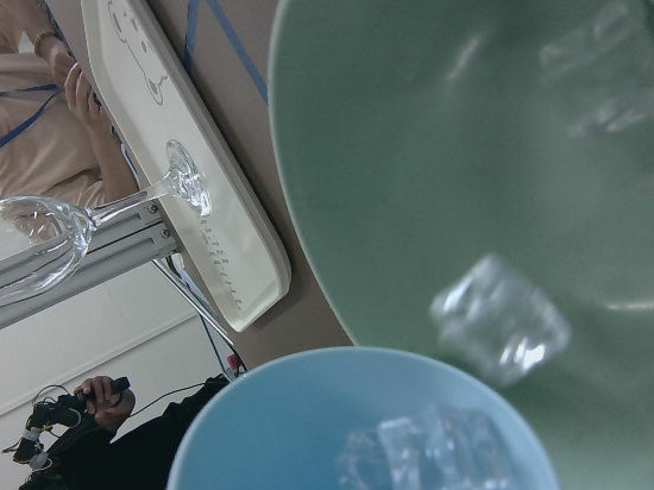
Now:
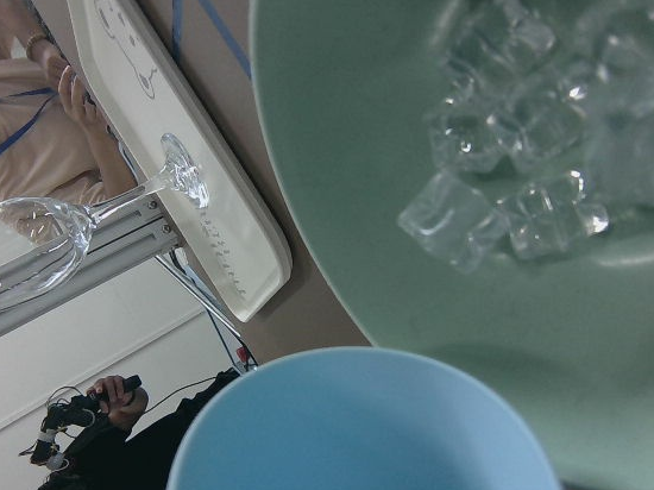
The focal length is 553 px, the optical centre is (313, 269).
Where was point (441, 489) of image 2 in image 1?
out of view
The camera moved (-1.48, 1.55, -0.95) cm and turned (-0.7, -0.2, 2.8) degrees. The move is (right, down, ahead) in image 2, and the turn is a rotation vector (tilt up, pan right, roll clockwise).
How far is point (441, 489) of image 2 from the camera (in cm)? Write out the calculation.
In image 1: out of view, so can't triangulate
Depth ≈ 15.6 cm
